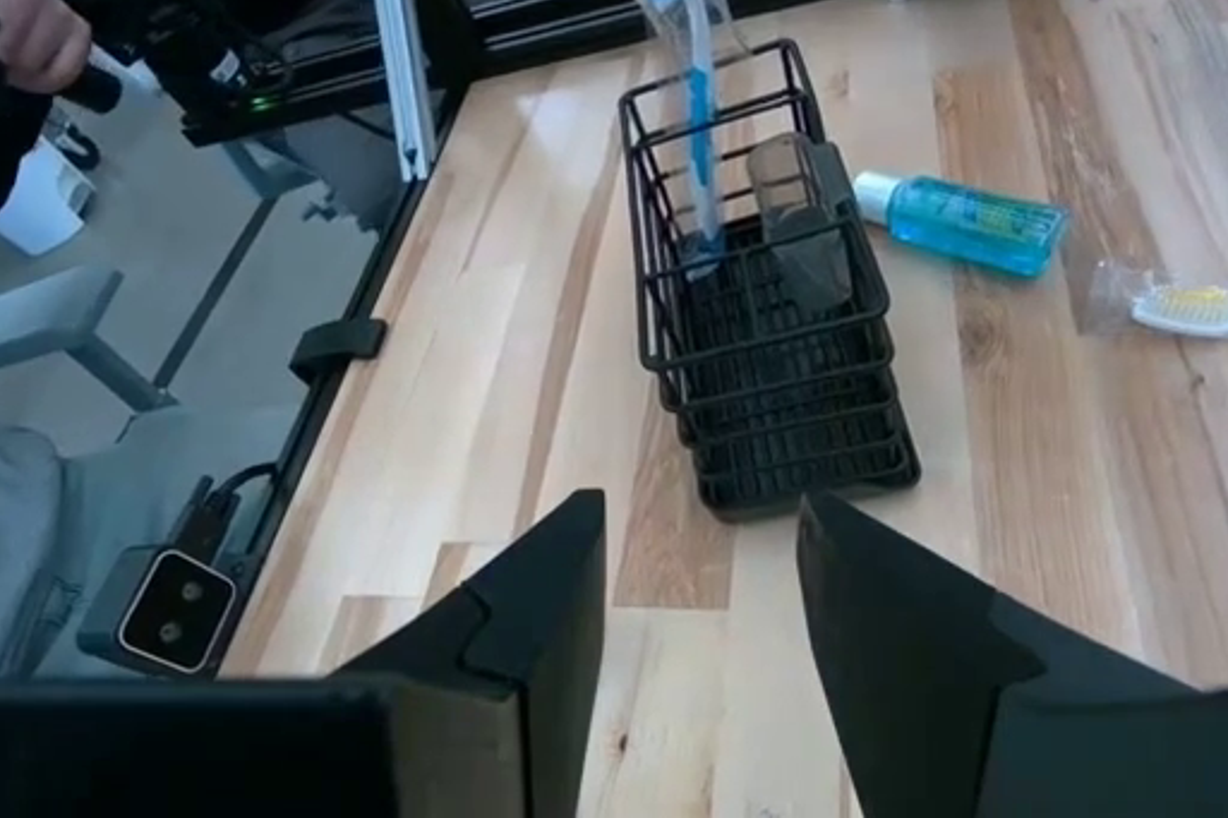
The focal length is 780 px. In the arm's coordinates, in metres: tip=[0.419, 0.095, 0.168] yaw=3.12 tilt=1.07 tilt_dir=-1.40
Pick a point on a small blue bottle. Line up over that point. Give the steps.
Small blue bottle: at (998, 231)
Spot straight below the gripper: (850, 792)
Offset right in the image ≈ 0.098 m
Offset up in the image ≈ 0.200 m
Image right, in the arm's axes = (cos(yaw), sin(yaw)) = (cos(3.12), sin(3.12)) = (-1.000, 0.022)
Image up, in the arm's axes = (-sin(yaw), cos(yaw)) = (-0.022, -1.000)
Move = offset right * image right + offset up * image up = 0.098 * (-1.000, 0.022) + 0.200 * (-0.022, -1.000) = (-0.102, -0.198) m
Goal = tip + move = (0.419, 0.095) + (-0.102, -0.198) = (0.317, -0.103) m
Length of the move = sqrt((-0.102)^2 + (-0.198)^2) = 0.223 m
Lined up to begin with (within 0.02 m)? 0.223 >= 0.02, so no
